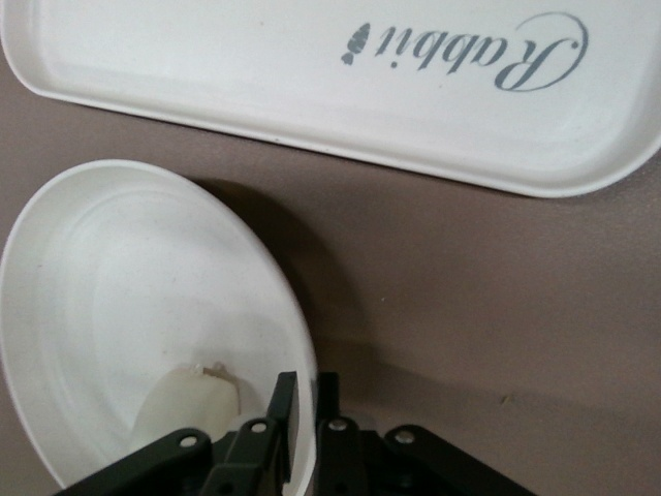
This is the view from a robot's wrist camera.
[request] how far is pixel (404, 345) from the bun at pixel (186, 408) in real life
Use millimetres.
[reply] 108
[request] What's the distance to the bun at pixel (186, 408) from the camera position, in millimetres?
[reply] 191
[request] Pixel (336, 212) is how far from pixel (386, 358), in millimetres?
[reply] 68
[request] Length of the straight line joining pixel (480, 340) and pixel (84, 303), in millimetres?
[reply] 213
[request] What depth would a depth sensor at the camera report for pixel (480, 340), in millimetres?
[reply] 164
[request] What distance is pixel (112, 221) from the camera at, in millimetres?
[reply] 208
